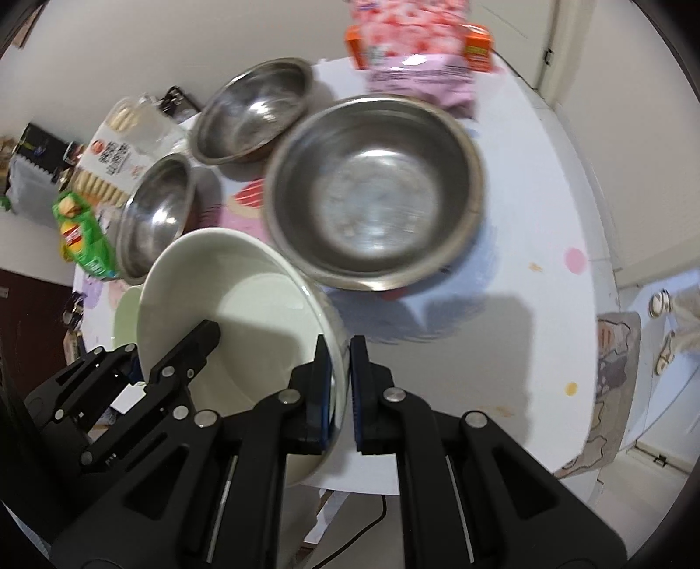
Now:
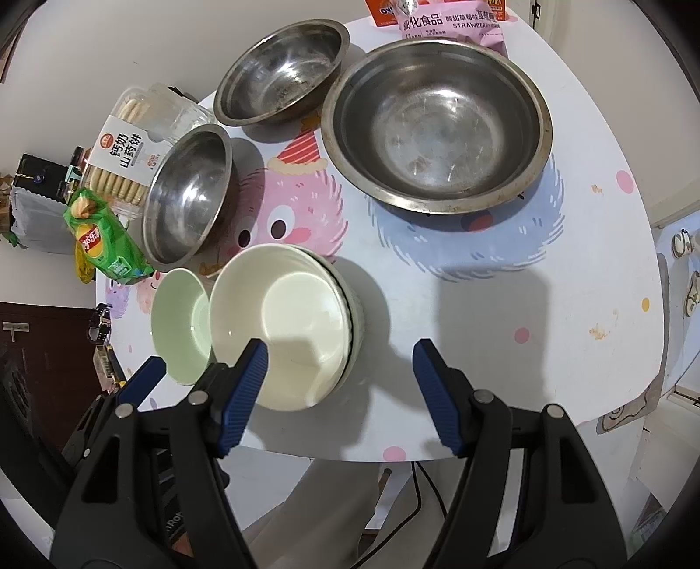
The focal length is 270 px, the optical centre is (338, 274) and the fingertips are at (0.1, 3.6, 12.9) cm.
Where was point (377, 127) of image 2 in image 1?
[318, 185]
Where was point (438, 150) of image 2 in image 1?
[372, 214]
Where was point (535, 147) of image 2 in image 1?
[456, 227]
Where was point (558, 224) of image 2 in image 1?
[480, 303]
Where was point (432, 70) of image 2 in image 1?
[384, 129]
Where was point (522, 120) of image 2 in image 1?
[462, 192]
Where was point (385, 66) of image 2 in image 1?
[333, 125]
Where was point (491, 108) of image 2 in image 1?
[436, 175]
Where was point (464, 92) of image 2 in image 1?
[413, 154]
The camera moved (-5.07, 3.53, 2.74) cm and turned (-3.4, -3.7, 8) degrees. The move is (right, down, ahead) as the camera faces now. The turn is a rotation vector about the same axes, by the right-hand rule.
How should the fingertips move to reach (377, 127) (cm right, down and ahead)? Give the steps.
Same point in image 1: (318, 185)
Lens distortion: too large to triangulate
Estimated depth ≈ 22.1 cm
Right of the camera ≈ 3.6 cm
Down from the camera ≈ -13.7 cm
Offset = (right, down, depth) − fingertips = (3.6, -13.7, 22.1) − (0.1, 3.6, 12.9) = (3.5, -17.3, 9.2) cm
Would the fingertips close on that exact spot? no
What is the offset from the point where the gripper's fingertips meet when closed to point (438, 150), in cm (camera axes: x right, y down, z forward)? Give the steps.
Same point in image 1: (372, 214)
Lens distortion: too large to triangulate
Estimated depth ≈ 20.6 cm
Right of the camera ≈ 8.7 cm
Down from the camera ≈ -10.8 cm
Offset = (right, down, depth) − fingertips = (8.7, -10.8, 20.6) − (0.1, 3.6, 12.9) = (8.6, -14.4, 7.7) cm
Would the fingertips close on that exact spot? no
